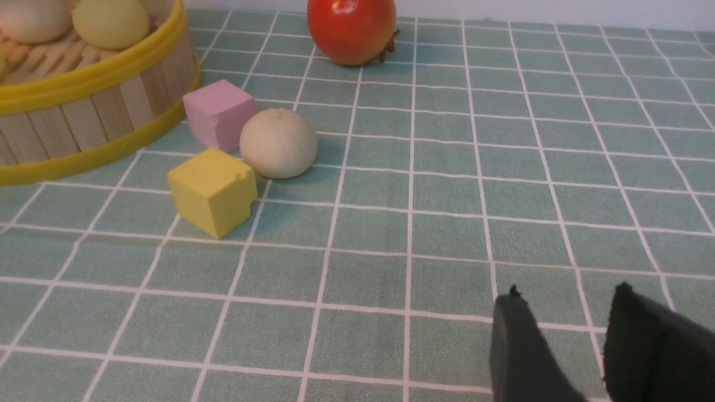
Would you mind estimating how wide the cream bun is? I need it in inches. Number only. 2.1
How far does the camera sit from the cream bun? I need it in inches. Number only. 13.0
